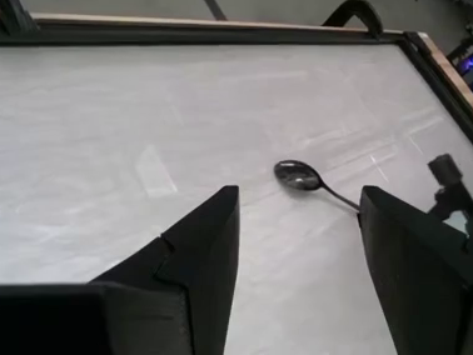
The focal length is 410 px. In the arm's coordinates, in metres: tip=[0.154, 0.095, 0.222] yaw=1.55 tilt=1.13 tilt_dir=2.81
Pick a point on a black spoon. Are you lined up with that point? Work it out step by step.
Black spoon: pixel (299, 178)
Going straight down, the gripper lands: below the image
Offset right in the image ~ 0.178 m
Offset up in the image ~ 0.194 m
Image right, in the arm's axes = (cos(yaw), sin(yaw)) = (cos(1.55), sin(1.55)) = (0.021, 1.000)
Image up, in the arm's axes = (-sin(yaw), cos(yaw)) = (-1.000, 0.021)
Move = offset right * image right + offset up * image up = 0.178 * (0.021, 1.000) + 0.194 * (-1.000, 0.021) = (-0.190, 0.182) m
Goal = tip + move = (0.154, 0.095) + (-0.190, 0.182) = (-0.036, 0.277) m
Distance to move = sqrt((-0.190)**2 + 0.182**2) = 0.263 m
Lined up (within 0.02 m)? 0.263 >= 0.02, so no
